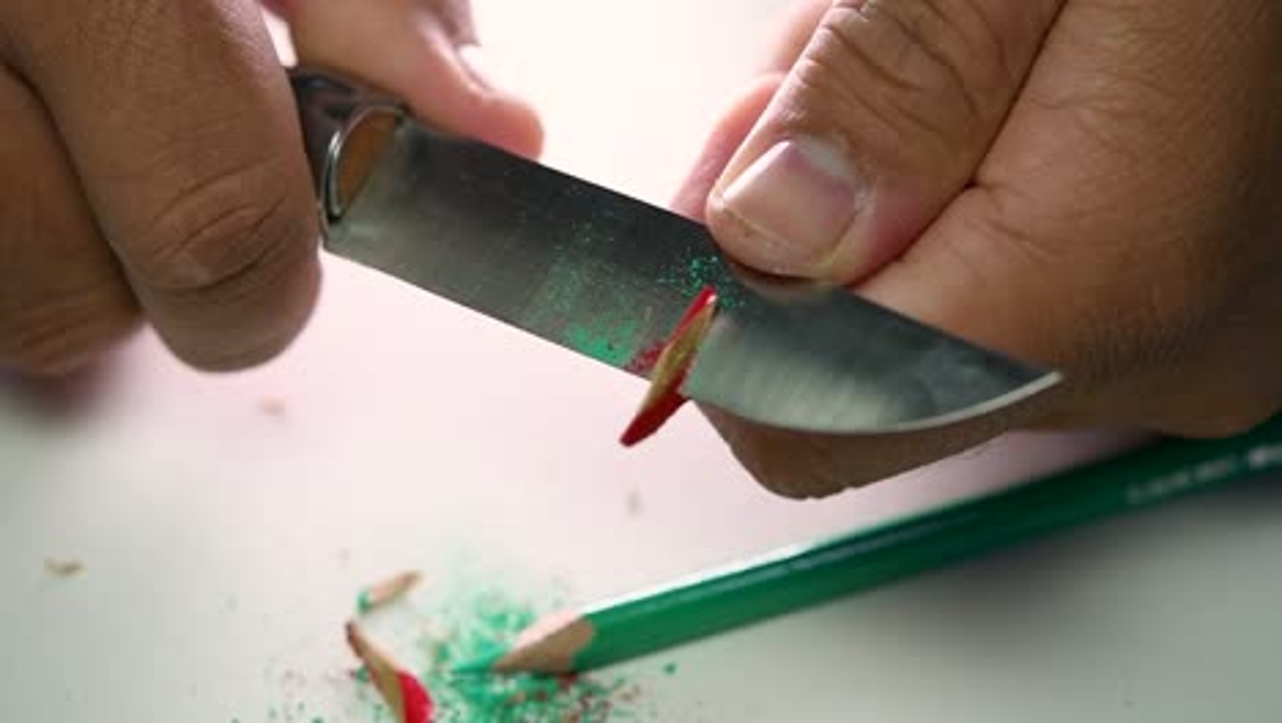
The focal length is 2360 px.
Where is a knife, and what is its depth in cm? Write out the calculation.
Pixel: (625, 277)
Edge pixels: (308, 151), (1025, 398)
Size in pixels = √((1025 - 308)² + (398 - 151)²) = 758 px
Physical size ≈ 8.2 cm
Depth = focal length × physical size / size in pixels = 2360 × 8.2 / 758 = 25.5 cm
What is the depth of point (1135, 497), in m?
0.307
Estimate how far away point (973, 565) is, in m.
0.302
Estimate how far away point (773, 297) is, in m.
0.249
